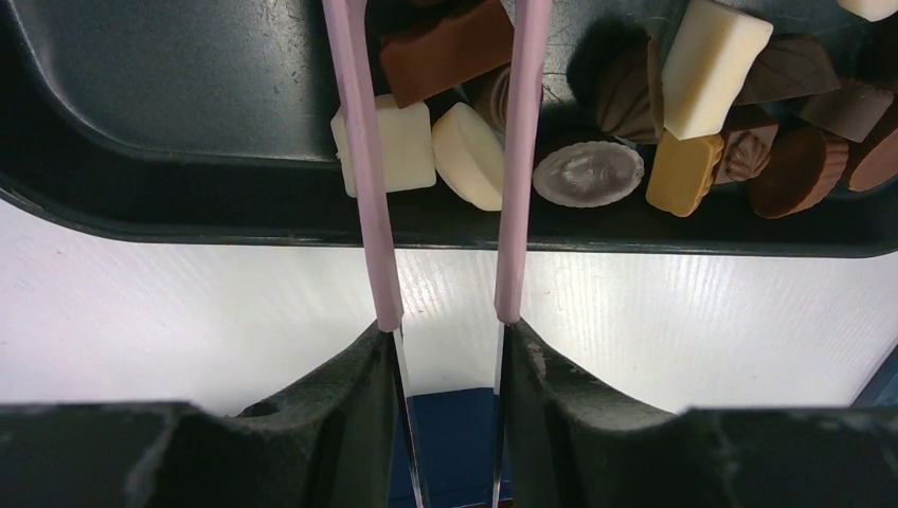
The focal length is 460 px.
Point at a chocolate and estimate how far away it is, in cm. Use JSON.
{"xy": [800, 177], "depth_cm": 16.1}
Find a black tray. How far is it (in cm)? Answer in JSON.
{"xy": [169, 97], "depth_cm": 12.9}
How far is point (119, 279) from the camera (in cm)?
16.9
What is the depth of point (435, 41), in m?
0.112
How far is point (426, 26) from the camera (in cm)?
11.4
